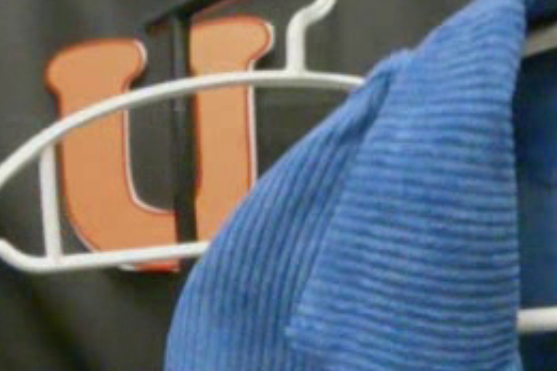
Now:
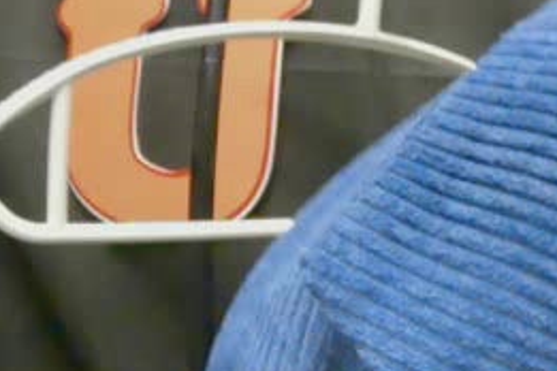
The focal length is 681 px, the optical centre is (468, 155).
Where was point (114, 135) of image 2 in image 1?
[110, 182]
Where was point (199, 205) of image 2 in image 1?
[183, 234]
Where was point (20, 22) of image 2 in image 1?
[12, 88]
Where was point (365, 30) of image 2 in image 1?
[294, 72]
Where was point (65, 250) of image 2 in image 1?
[67, 280]
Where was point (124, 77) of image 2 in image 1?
[113, 130]
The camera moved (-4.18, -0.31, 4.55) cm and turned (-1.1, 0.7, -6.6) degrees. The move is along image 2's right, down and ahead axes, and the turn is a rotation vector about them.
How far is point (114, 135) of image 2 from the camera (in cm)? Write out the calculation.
Match in image 1: (110, 182)
Lens distortion: too large to triangulate
Depth ≈ 62.4 cm
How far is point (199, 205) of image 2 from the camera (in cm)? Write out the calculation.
Match in image 1: (183, 234)
Lens distortion: too large to triangulate
Depth ≈ 38.3 cm
